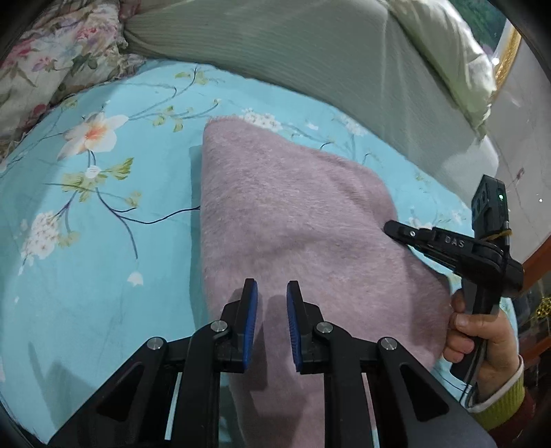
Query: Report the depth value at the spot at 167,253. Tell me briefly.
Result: The spot at 167,253 is at a depth of 151 millimetres.
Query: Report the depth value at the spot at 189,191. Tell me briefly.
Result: The spot at 189,191 is at a depth of 192 millimetres.
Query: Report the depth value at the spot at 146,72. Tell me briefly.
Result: The spot at 146,72 is at a depth of 276 millimetres.
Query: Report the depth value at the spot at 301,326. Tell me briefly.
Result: The spot at 301,326 is at a depth of 80 millimetres.
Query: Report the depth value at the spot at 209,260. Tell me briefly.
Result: The spot at 209,260 is at a depth of 141 millimetres.
